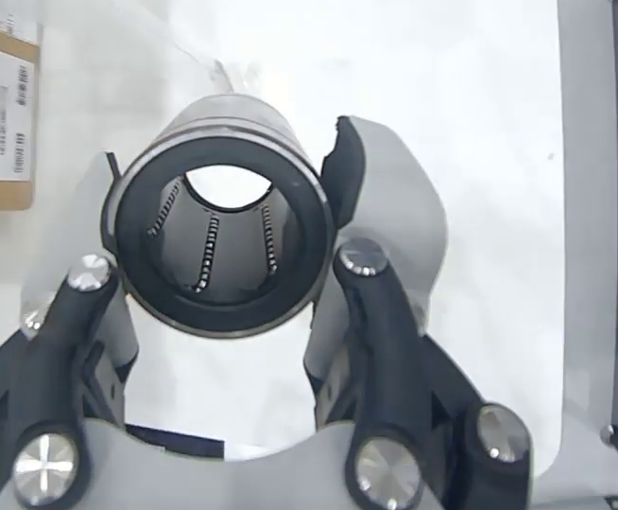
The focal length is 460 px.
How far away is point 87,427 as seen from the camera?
0.214 feet

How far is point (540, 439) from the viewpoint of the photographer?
0.330 m

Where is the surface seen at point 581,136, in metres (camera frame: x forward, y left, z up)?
(0.868, -0.502, 0.216)

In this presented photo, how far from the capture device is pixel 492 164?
0.998ft

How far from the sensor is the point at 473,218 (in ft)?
1.021

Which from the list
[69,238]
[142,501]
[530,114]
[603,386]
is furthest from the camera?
[603,386]

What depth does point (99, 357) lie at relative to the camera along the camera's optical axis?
0.270 ft

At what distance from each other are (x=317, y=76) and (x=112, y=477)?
0.963 ft

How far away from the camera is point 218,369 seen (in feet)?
1.151

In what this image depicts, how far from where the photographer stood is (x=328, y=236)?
100 mm

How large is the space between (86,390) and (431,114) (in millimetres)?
282

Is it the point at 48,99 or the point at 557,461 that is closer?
the point at 48,99

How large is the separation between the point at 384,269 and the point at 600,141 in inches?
37.65

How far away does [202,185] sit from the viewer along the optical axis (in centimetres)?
32.7

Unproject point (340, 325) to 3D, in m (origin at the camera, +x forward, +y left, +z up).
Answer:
(0.093, -0.005, -0.013)

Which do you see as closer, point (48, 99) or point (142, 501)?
point (142, 501)

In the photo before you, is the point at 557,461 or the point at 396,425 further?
the point at 557,461

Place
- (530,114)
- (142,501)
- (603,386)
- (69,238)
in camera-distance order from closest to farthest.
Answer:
(142,501)
(69,238)
(530,114)
(603,386)

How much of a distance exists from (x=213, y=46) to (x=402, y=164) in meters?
0.265

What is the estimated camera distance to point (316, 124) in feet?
1.029

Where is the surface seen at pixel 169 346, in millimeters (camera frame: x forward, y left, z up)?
(353, 110, -71)

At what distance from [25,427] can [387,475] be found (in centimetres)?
5.0

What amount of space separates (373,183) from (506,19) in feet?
0.849
